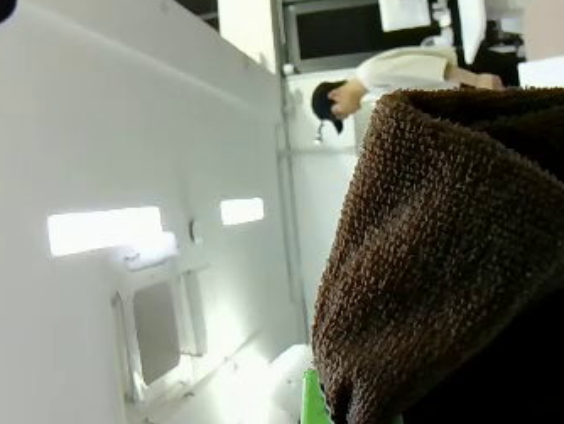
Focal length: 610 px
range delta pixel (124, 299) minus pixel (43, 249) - 0.54 m.
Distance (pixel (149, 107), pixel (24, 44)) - 1.16 m.
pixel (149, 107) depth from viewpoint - 3.61 m.
